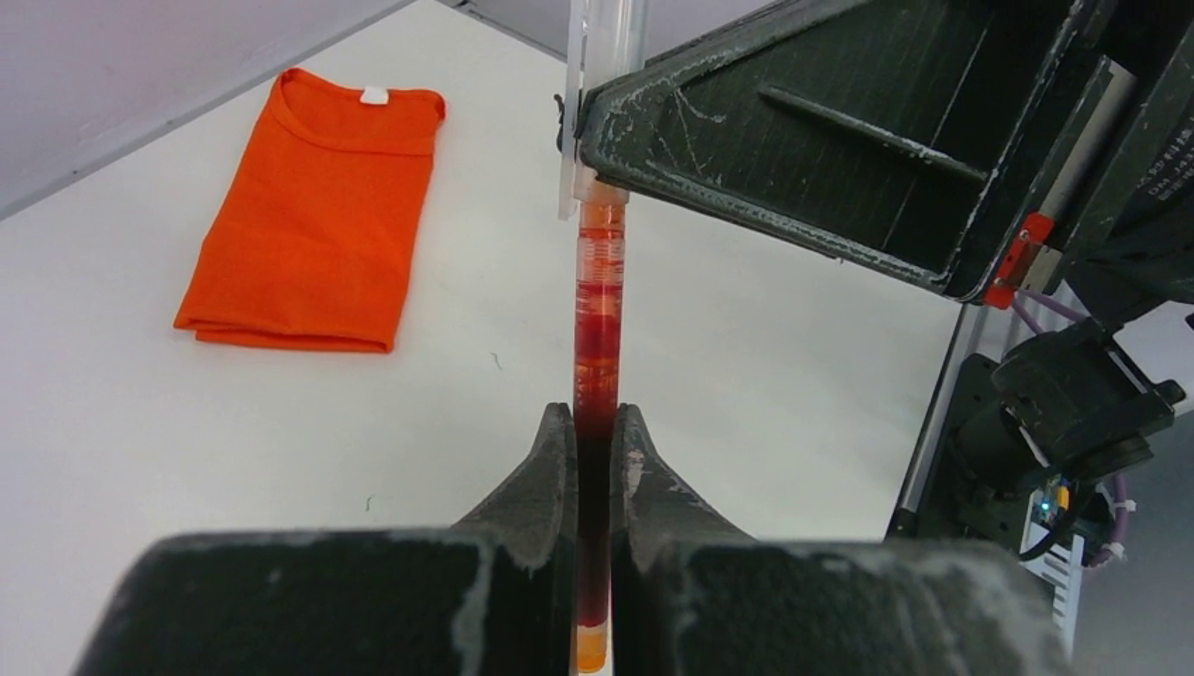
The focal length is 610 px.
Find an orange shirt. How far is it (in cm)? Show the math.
Pixel: (300, 278)
Opposite edges: (227, 197), (414, 236)
Apparent size = √((414 - 227)² + (236 - 197)²) = 191 px
Actual size ≈ 15.2 cm
Depth = focal length · actual size / apparent size = 610 · 15.2 / 191 = 48.5 cm
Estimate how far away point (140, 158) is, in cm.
53.0
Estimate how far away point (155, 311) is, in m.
0.449
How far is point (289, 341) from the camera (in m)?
0.443
